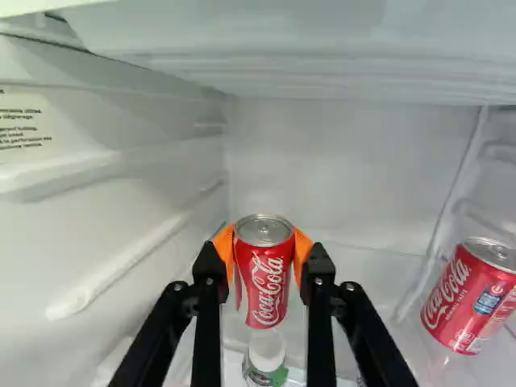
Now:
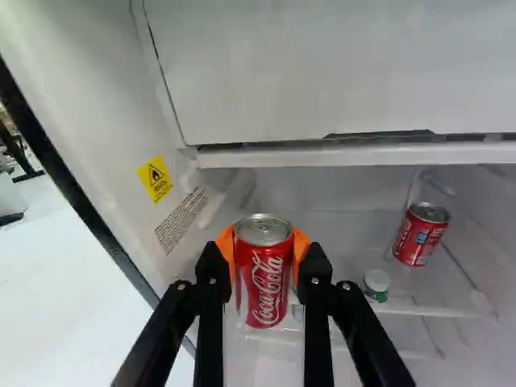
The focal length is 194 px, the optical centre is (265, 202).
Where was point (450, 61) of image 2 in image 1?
out of view
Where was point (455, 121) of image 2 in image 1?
out of view
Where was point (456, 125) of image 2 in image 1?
out of view
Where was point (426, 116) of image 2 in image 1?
out of view
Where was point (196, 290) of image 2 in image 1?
on the gripper
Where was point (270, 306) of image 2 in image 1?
moved
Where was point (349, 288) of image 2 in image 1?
on the gripper
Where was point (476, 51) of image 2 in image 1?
out of view
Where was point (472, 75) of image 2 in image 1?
out of view
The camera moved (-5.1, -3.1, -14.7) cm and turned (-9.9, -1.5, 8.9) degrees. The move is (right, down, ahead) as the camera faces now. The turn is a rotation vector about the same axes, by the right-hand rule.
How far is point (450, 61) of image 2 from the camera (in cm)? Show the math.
In image 1: out of view, so can't triangulate
Depth ≈ 11.5 cm
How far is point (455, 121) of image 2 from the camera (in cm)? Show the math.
In image 1: out of view, so can't triangulate
Depth ≈ 13.6 cm
